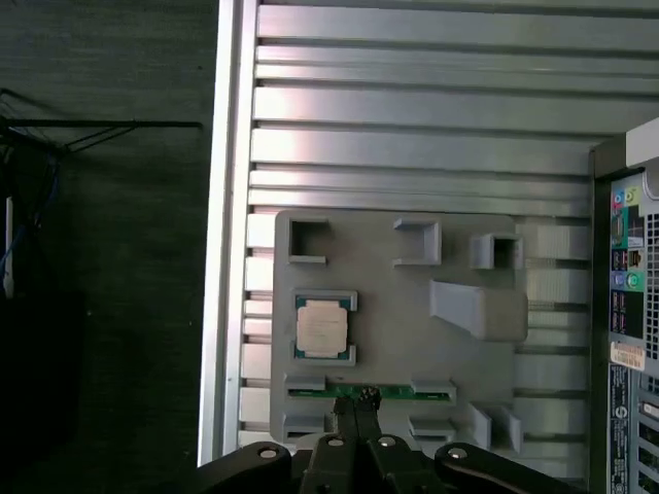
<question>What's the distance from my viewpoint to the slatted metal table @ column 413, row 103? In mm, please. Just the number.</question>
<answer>379</answer>
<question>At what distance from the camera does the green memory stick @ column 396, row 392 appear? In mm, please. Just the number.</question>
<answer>350</answer>
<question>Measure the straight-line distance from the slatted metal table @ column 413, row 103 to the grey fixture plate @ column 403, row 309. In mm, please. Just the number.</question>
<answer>191</answer>
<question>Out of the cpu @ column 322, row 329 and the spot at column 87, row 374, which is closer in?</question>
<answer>cpu @ column 322, row 329</answer>
